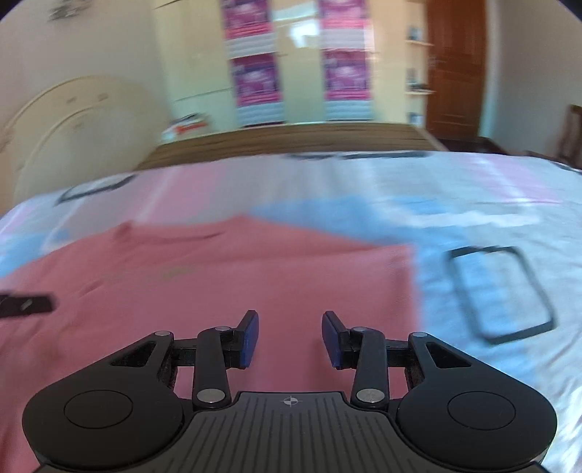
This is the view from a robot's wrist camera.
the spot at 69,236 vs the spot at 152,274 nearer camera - The spot at 152,274
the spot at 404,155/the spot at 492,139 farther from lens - The spot at 492,139
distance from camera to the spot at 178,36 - 160.6 centimeters
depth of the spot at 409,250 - 24.4 centimeters
